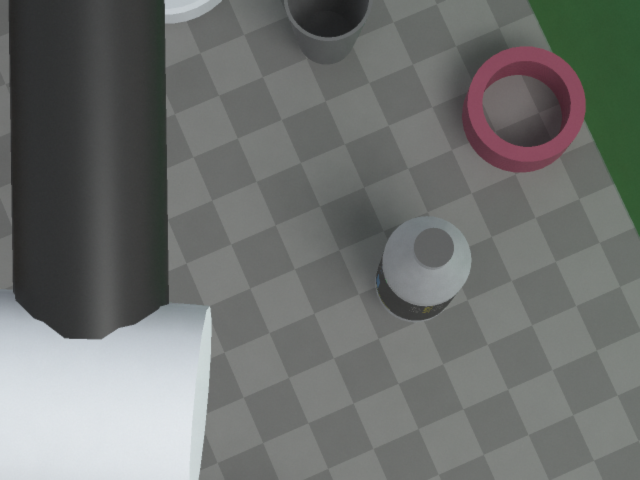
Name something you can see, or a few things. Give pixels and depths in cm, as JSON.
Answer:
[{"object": "bottle", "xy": [422, 268], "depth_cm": 121.0}, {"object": "cup", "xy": [327, 25], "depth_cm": 142.3}]

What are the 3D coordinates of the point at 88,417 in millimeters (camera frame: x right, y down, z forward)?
(-113, 86, 777)

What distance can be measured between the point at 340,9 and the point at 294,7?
66 millimetres

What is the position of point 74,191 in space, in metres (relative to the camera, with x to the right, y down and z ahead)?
(-0.121, -0.024, 0.788)

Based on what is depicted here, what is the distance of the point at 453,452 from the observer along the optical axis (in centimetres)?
137.0

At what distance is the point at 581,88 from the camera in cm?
137.2

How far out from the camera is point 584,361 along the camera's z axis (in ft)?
4.539

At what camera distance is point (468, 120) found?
54.19 inches

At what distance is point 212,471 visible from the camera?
1366mm

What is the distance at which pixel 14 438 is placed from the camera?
781 mm

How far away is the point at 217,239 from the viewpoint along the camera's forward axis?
1.397m

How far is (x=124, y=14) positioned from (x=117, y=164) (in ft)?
0.246

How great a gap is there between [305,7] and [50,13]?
24.65 inches

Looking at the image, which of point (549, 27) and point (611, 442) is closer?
point (611, 442)

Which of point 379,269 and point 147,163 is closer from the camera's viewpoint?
point 147,163

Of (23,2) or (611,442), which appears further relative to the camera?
(611,442)

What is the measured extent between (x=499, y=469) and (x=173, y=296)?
0.318 m

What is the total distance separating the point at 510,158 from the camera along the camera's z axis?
1361 mm
